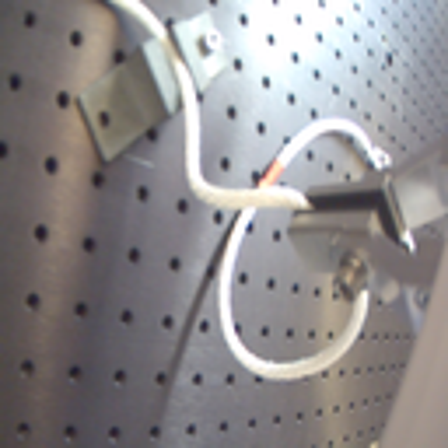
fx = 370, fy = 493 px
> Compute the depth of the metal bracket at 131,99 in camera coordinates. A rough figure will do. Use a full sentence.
In camera coordinates, the metal bracket at 131,99 has a depth of 181 millimetres.
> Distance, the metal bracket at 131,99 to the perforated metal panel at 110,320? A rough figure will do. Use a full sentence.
The distance separating the metal bracket at 131,99 and the perforated metal panel at 110,320 is roughly 86 millimetres.
